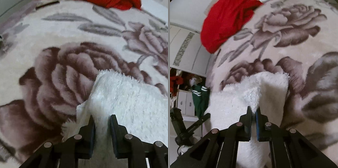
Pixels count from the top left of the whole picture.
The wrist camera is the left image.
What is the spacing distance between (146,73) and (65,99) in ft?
0.92

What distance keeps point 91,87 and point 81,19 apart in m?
0.33

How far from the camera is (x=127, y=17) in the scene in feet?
1.51

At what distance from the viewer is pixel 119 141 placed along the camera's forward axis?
0.07m

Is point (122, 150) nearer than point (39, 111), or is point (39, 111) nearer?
point (122, 150)

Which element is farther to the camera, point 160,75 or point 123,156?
point 160,75

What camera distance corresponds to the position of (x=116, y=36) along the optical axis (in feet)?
1.18

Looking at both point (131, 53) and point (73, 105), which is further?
point (131, 53)

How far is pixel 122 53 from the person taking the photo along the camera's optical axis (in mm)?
321

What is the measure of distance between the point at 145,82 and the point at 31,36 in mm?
432

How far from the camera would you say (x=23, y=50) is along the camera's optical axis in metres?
0.27

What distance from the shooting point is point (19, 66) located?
0.24 meters

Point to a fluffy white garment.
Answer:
(136, 104)

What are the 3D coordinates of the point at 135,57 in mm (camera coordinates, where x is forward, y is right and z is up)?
(324, 185, 101)

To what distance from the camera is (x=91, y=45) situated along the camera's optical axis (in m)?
0.31

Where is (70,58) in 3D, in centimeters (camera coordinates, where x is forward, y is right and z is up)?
(27.0, -3.8, 7.1)

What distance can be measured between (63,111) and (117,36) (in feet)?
1.13

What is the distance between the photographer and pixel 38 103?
0.21m
